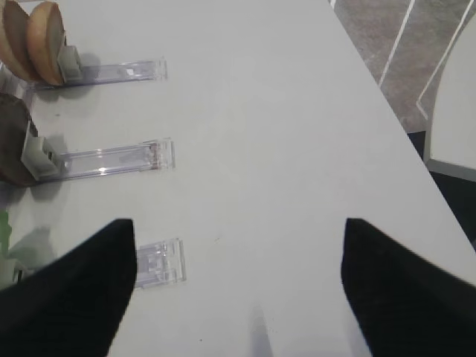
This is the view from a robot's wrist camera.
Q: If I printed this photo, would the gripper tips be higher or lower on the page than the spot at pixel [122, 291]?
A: higher
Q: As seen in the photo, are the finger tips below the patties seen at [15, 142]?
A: yes
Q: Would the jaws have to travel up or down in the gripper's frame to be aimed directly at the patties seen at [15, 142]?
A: down
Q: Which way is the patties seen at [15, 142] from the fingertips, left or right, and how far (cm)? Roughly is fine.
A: 21 to the left
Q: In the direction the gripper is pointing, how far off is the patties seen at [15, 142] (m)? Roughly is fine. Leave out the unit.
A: 0.22
